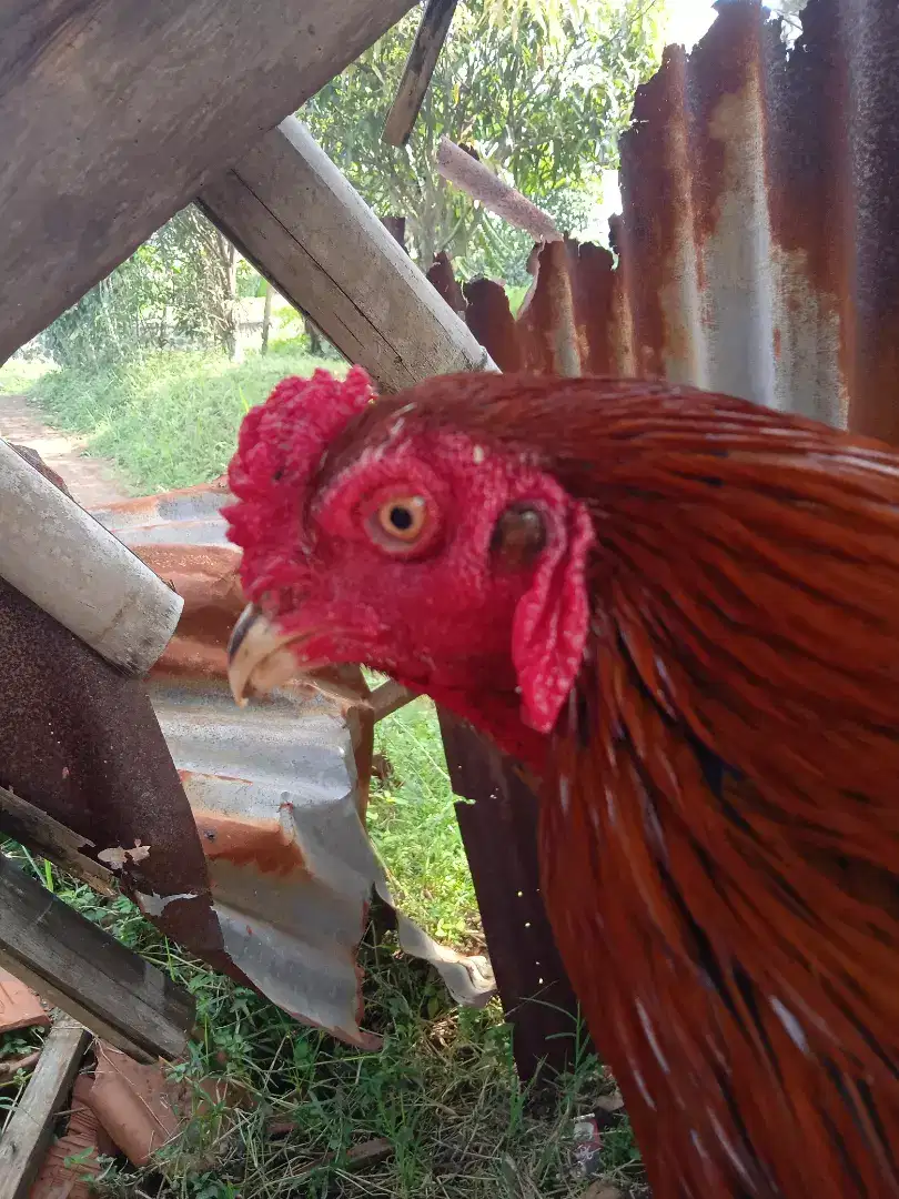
Say the depth of the wooden plank at (512, 898). Answer in cm. Answer in a sentence.
=> In camera coordinates, the wooden plank at (512, 898) has a depth of 90.2 centimetres.
Is the metal scrap at (269, 788) more in the foreground than the white painted wood at (339, 260)?
=> nope
Checking: how far is the spot at (278, 927) from my camera right now, in cm? Answer in a sentence.
=> From the viewpoint of this photo, the spot at (278, 927) is 86.0 centimetres away.
Distance of the spot at (266, 422) from camera < 100 centimetres?
=> yep
Tell me how far into the scene the spot at (0, 320) sits, measured from the camera. Answer in cm. Answer in a sentence.
=> The camera is separated from the spot at (0, 320) by 44.9 centimetres.
